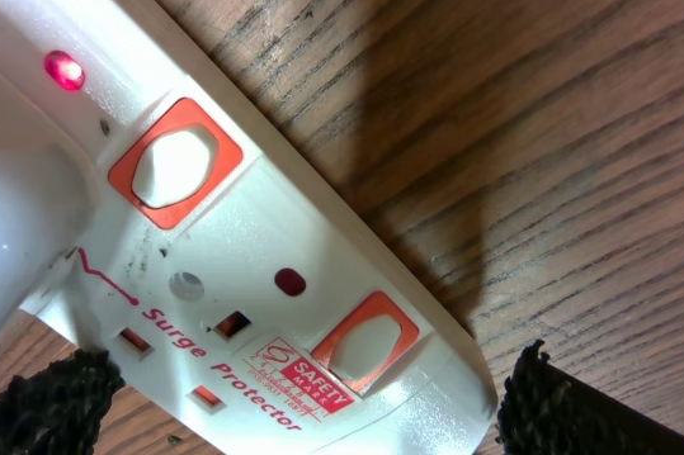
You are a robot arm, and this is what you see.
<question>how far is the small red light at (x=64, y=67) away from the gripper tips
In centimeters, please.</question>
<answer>The distance separating the small red light at (x=64, y=67) from the fingertips is 7.9 centimeters.</answer>
